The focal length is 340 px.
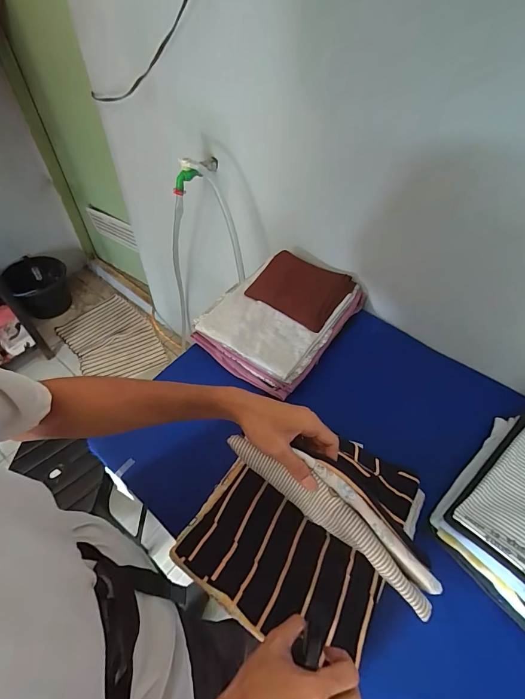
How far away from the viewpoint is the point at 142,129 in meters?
1.055

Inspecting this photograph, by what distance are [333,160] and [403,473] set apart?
767mm

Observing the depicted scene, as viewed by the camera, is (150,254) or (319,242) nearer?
(319,242)

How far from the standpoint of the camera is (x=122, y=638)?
345 millimetres

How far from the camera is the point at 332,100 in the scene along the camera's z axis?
71.1 centimetres

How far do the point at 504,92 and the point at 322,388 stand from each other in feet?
2.408

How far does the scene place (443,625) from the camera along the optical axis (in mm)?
507

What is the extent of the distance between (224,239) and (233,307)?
627 millimetres

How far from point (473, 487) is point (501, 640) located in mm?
208

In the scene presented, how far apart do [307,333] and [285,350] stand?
68 mm

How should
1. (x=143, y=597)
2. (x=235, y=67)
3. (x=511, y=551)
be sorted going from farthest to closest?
(x=235, y=67) → (x=511, y=551) → (x=143, y=597)

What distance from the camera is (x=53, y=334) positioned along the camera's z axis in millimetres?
1751

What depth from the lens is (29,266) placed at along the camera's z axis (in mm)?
1715

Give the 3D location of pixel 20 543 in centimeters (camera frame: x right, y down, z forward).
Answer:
(-16.8, 13.5, 23.5)

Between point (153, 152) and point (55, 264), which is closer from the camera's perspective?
point (153, 152)

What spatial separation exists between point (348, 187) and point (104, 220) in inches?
50.20

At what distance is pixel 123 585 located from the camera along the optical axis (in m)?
0.377

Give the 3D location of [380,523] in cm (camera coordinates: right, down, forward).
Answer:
(12.1, 17.8, 34.7)

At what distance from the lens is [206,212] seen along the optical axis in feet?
3.875

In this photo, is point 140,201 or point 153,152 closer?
point 153,152

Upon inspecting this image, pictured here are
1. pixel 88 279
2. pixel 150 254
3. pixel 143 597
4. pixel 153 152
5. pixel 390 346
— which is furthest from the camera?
pixel 88 279

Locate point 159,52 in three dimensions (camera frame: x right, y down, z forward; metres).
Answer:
(-0.233, -0.676, 0.770)

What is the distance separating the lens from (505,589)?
453mm
